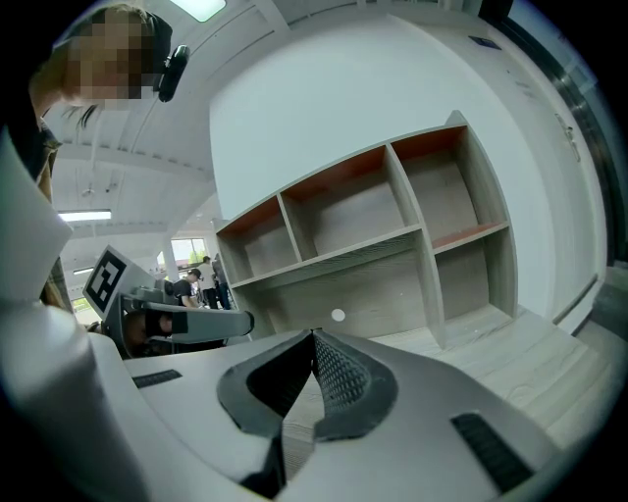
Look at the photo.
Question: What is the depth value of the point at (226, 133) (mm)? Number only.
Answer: 589

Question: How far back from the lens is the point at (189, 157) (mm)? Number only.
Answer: 1374

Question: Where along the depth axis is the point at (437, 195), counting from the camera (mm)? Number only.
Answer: 352

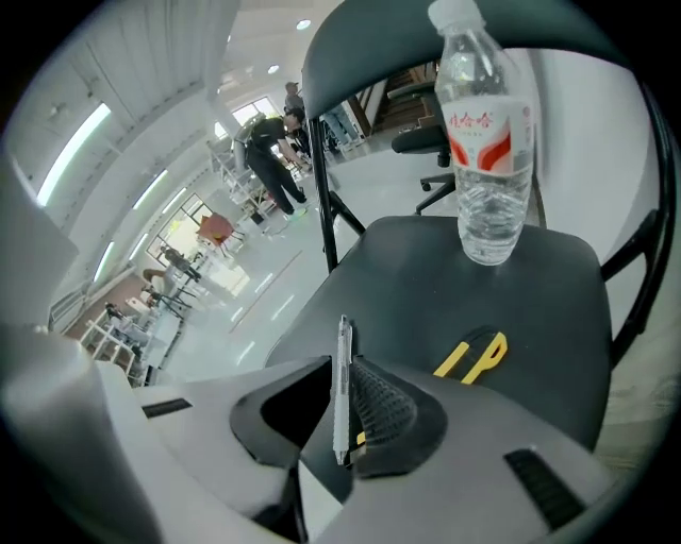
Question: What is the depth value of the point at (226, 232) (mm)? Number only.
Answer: 2525

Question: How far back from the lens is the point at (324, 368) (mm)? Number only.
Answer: 90

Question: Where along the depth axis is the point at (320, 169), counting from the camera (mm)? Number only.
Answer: 227

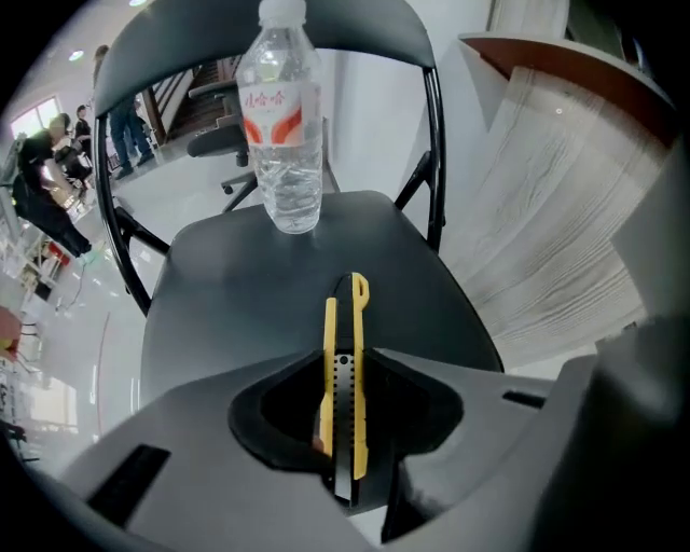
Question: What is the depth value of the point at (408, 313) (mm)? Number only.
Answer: 152

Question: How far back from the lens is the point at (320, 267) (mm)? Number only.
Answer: 173

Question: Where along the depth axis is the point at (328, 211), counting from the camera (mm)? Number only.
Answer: 230

